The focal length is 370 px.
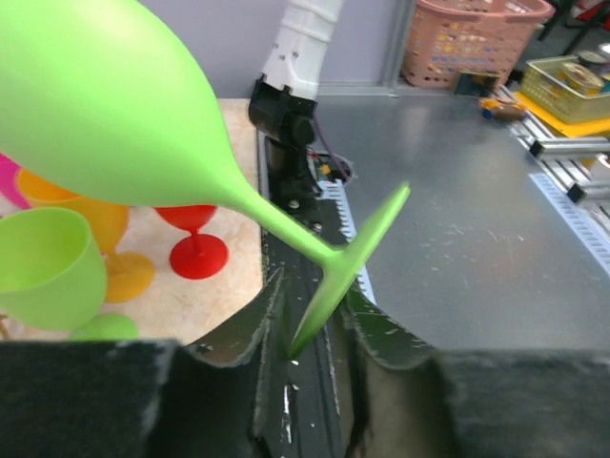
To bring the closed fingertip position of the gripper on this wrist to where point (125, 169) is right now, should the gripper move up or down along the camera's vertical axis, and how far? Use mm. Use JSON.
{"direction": "up", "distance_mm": 39}

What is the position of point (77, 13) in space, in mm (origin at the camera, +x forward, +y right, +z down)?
(114, -72, -67)

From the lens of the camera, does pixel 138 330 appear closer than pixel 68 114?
No

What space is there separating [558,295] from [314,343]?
1.069ft

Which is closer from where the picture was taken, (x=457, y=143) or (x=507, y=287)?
(x=507, y=287)

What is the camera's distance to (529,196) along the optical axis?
610 millimetres

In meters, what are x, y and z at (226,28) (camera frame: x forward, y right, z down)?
(0.718, -0.162, -0.391)

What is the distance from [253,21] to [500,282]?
63.8 centimetres

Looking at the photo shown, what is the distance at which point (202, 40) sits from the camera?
728 mm

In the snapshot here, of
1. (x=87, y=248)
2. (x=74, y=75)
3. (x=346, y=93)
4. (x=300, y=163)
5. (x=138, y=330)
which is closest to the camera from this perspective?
(x=74, y=75)

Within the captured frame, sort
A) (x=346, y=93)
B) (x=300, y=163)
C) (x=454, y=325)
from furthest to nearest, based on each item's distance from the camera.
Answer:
(x=346, y=93) > (x=300, y=163) > (x=454, y=325)

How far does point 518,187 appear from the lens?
622 mm

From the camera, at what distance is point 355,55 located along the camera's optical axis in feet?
2.56

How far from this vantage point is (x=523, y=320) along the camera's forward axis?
44.8 centimetres

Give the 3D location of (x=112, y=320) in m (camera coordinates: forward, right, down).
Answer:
(0.413, -0.220, 0.101)

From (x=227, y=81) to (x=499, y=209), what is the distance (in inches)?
23.42

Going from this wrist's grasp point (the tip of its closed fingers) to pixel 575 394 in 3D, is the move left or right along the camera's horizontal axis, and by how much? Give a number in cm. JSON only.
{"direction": "right", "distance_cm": 2.2}

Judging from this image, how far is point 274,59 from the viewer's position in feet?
1.53

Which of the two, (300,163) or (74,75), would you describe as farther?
(300,163)

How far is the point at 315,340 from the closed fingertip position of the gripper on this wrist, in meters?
0.29

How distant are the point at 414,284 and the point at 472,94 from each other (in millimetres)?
567

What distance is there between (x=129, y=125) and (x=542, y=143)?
0.75 m

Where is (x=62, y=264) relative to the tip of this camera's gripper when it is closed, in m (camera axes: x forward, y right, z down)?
(0.182, -0.223, 0.012)

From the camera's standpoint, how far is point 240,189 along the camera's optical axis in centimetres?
13.7

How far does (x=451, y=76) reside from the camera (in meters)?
0.82

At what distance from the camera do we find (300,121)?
1.593ft

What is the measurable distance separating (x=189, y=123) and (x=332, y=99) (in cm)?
70.4
